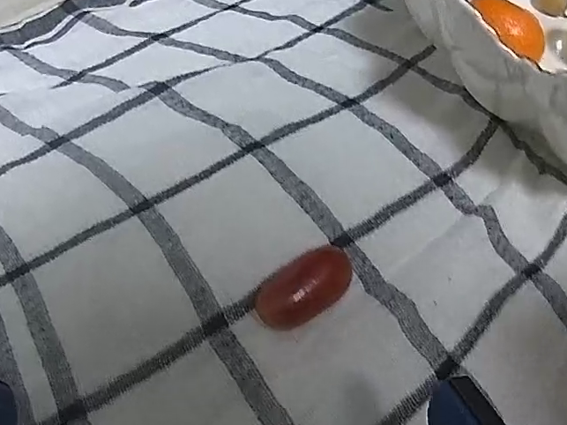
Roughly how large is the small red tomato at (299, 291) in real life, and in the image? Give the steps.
Physical span ≈ 3.5 cm
Edge pixels: (260, 320), (348, 257)
Span in pixels = √((348 - 260)² + (320 - 257)²) = 108 px
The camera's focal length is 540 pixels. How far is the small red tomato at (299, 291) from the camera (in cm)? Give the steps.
Depth = focal length × physical span / span in pixels = 540 × 3.5 / 108 = 17.5 cm
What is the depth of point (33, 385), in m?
0.16
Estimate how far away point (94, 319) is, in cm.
17.7
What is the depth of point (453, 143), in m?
0.22
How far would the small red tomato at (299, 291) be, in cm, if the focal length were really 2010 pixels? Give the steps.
Depth = focal length × physical span / span in pixels = 2010 × 3.5 / 108 = 65.1 cm
